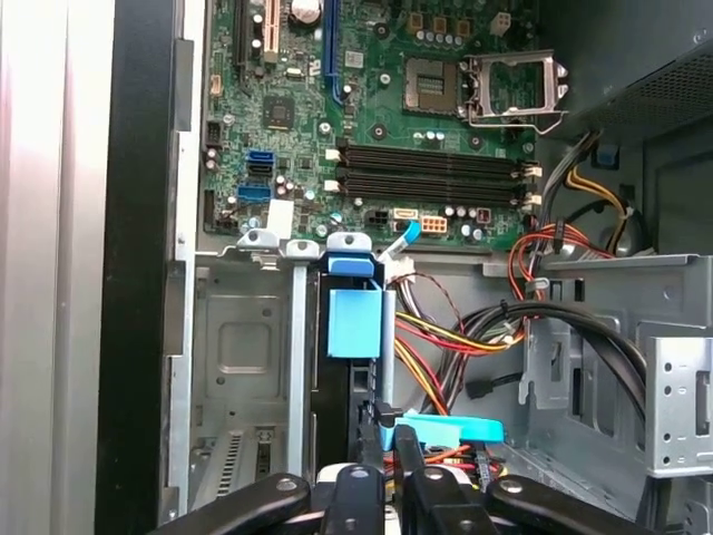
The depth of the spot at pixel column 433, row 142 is 323 mm.
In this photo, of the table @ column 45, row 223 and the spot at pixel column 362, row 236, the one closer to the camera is the spot at pixel column 362, row 236.
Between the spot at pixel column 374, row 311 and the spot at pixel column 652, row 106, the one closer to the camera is the spot at pixel column 374, row 311.
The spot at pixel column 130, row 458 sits 138 mm from the camera.
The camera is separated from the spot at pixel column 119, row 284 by 139 mm.
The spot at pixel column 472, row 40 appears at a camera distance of 329 mm.
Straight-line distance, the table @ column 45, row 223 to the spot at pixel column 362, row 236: 248 mm.
